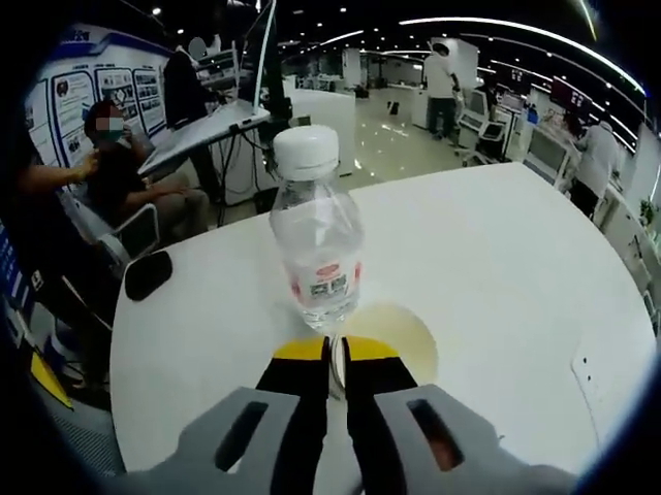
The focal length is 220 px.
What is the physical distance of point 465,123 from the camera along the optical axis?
79.68 inches

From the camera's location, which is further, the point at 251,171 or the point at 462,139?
the point at 462,139

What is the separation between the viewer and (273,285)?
0.245 meters

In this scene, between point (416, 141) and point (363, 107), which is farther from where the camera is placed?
point (363, 107)

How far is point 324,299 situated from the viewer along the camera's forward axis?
146 mm

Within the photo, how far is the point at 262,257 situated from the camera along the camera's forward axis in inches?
10.92

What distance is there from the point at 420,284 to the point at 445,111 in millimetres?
3352

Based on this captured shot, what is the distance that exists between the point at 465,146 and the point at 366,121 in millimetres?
1921

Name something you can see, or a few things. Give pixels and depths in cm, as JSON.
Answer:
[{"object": "cup", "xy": [392, 332], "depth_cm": 10.6}, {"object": "black mouse", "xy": [148, 273], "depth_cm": 23.8}, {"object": "bottle", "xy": [315, 248], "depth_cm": 12.0}]

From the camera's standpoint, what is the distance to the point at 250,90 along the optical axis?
31.6 cm

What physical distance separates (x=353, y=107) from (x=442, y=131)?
2020 millimetres

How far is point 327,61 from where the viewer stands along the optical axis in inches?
152.66

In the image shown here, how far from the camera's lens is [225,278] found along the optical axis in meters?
0.252

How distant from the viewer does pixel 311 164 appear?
95 millimetres

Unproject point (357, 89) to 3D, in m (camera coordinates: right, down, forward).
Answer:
(0.593, -3.871, 4.450)

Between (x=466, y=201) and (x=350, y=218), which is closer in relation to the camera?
(x=350, y=218)

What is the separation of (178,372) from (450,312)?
0.305 meters

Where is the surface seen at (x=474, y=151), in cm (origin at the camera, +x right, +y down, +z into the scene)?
(184.0, -121.9, 224.8)
